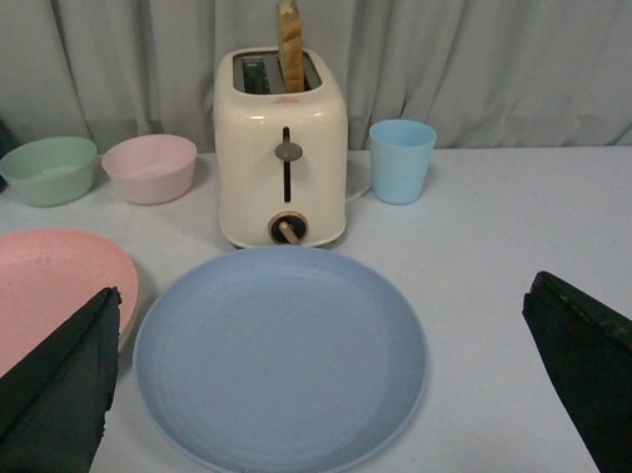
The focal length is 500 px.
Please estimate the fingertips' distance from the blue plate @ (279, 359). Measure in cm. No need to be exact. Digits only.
33
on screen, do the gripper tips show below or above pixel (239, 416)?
above
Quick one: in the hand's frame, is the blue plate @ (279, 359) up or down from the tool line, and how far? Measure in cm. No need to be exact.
26 down
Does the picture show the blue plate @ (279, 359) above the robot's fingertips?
no
